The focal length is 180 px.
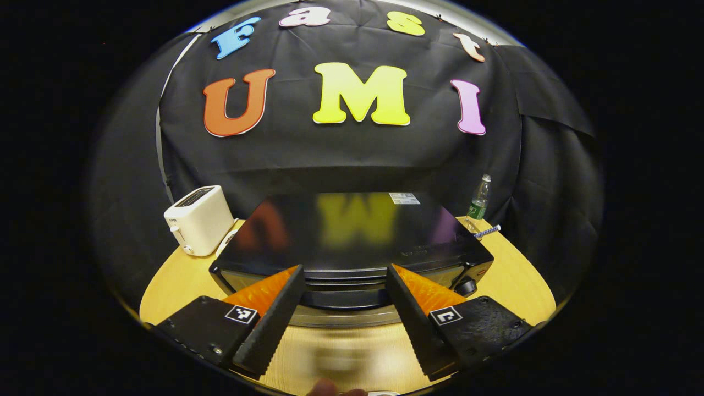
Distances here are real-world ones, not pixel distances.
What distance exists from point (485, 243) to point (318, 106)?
0.72 m

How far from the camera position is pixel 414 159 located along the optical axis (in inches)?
23.87

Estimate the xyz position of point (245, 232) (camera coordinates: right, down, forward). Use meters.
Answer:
(-0.126, 0.041, 0.181)

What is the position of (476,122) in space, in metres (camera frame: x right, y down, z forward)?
(0.501, -0.358, 0.494)

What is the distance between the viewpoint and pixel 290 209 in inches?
9.23

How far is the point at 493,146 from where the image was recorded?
1.653ft

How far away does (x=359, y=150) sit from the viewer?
23.01 inches

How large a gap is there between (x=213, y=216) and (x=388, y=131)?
2.104ft

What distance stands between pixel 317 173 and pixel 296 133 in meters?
0.17

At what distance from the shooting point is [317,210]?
232 mm

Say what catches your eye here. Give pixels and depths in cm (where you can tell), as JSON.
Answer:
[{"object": "black electric oven", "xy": [352, 236], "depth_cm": 18.0}, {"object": "green-labelled bottle", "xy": [479, 199], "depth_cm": 38.8}, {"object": "white toaster", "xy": [199, 226]}]

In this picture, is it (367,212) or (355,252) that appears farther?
(367,212)

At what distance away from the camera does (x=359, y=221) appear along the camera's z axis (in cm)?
20.5

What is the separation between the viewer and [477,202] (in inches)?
15.50

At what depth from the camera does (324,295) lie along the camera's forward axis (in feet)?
0.43

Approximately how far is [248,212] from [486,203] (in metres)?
0.80

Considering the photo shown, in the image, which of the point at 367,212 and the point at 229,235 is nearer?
the point at 367,212

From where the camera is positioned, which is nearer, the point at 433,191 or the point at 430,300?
the point at 430,300
